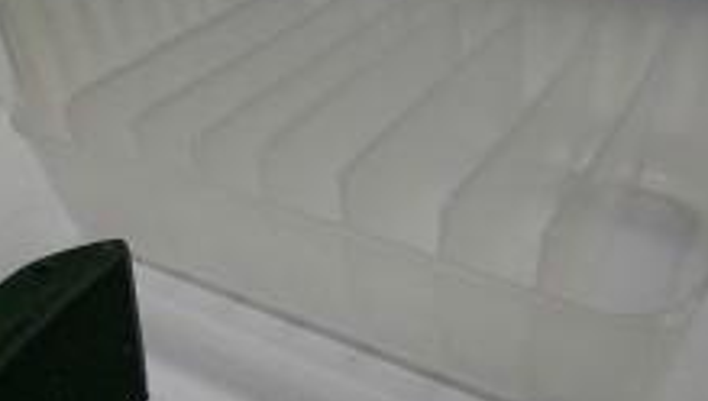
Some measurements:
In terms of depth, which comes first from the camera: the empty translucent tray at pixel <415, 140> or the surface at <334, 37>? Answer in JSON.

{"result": "empty translucent tray at pixel <415, 140>"}

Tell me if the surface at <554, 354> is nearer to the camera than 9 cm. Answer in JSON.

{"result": false}

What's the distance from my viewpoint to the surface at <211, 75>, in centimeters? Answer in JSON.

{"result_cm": 23.4}

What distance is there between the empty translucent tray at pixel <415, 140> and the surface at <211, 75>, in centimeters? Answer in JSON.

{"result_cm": 7.2}

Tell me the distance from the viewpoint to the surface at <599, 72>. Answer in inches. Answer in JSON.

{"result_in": 10.0}

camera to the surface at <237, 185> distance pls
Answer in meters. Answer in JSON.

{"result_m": 0.212}

